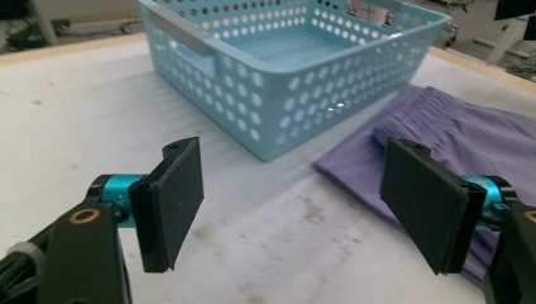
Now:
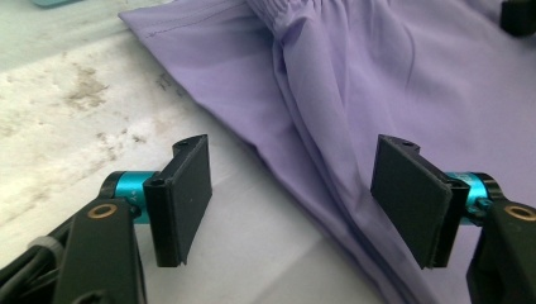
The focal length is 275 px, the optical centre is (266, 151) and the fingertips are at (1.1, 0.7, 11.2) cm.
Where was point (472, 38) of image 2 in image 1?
[525, 156]
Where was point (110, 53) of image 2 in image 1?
[313, 187]
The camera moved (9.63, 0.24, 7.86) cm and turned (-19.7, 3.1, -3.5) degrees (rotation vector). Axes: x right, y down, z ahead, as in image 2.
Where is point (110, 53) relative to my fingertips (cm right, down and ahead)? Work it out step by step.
Same point in image 1: (313, 187)
Lens distortion: small
Without the rotation = (313, 187) rotated by (19.7, -3.1, 3.5) degrees = (299, 94)
Parallax in x = 299 - 110 = 189 px
Pixels from centre = 299 - 266 = 33 px
Depth = (focal length * move right - pixels from centre * move ahead) / parallax = (275 * 9.63 - 33 * 7.86) / 189 = (2648.25 - 259.38) / 189 = 2388.87 / 189 = 12.6 cm
Right of the camera = (x - centre x) * depth / focal length = (110 - 266) * 12.6 / 275 = -7.1 cm
Down from the camera = (y - centre y) * depth / focal length = (53 - 151) * 12.6 / 275 = -4.5 cm
From the fingertips = (right, down, depth) - fingertips = (-7.1, -4.5, 12.6) - (1.1, 0.7, 11.2) = (-8.2, -5.2, 1.4) cm
Between the fingers? no
